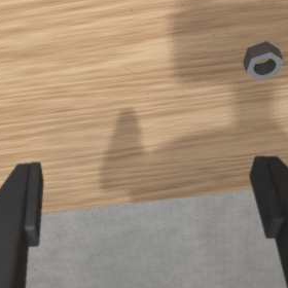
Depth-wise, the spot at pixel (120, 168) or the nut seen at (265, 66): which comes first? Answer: That's the nut seen at (265, 66).
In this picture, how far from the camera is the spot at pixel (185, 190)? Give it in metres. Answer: The depth is 0.345 m.
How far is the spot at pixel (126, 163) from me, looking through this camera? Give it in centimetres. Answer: Around 31.9 cm.
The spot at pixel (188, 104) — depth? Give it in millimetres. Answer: Close to 283 mm.
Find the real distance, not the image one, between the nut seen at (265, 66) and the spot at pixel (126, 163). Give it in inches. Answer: roughly 4.1 in
